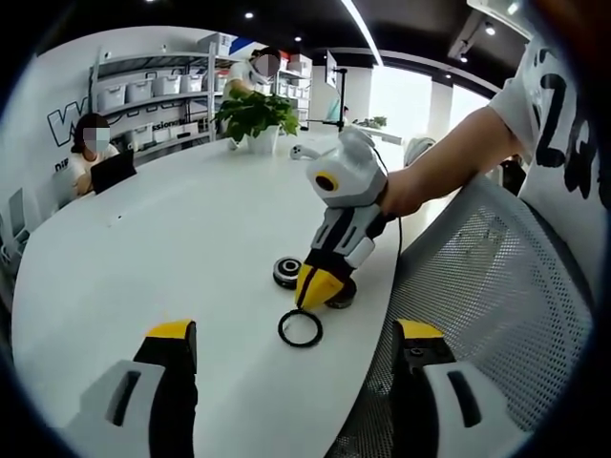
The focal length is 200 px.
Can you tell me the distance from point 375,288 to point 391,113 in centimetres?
522.1

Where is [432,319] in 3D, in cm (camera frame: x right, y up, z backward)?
(14.8, -9.8, -18.0)

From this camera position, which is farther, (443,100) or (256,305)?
(443,100)

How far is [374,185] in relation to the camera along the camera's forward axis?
198mm

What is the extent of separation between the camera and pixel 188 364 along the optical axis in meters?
0.064

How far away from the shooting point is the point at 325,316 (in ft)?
0.712

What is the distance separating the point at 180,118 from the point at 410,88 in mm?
4953

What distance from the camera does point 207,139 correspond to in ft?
7.872

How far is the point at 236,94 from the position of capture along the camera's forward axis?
2.255 feet

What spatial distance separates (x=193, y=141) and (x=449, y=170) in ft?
9.582

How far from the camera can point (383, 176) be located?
0.206 metres

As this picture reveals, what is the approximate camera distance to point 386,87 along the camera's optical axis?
3740mm

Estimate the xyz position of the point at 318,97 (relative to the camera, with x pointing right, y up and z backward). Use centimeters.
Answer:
(39.0, 345.3, -433.1)

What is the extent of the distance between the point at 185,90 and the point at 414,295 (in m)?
2.571

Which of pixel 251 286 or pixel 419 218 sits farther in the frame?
pixel 419 218

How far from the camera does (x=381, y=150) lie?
3.679 ft

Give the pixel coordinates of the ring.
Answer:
[299, 328]

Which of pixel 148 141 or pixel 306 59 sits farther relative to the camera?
pixel 306 59
